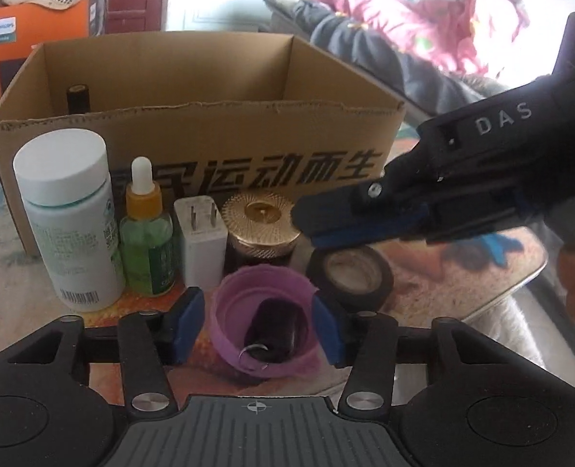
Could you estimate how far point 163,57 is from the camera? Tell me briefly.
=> It's about 347 mm away.
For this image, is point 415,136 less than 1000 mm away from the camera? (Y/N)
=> Y
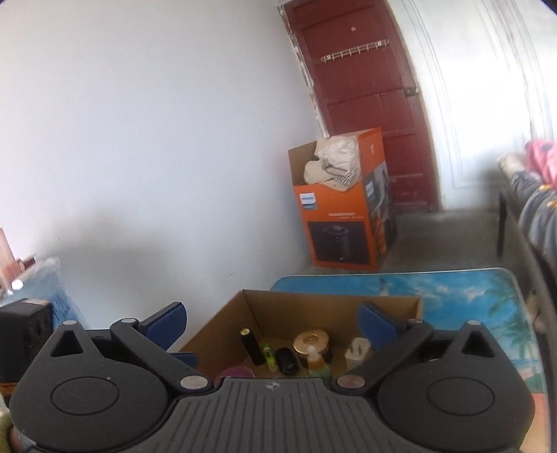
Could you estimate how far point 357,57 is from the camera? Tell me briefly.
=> It's about 1599 mm away.
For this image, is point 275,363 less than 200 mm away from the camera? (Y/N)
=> N
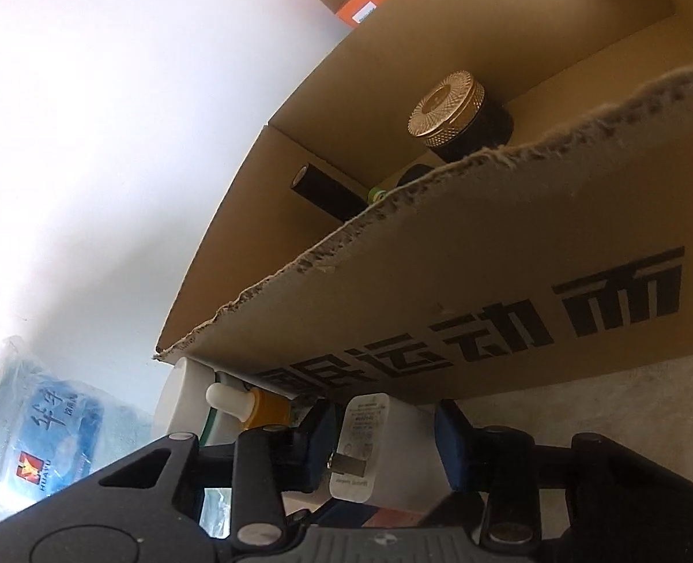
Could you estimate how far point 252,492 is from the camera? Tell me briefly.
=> It's about 68 mm away.
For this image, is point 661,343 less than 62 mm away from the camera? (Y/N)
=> N
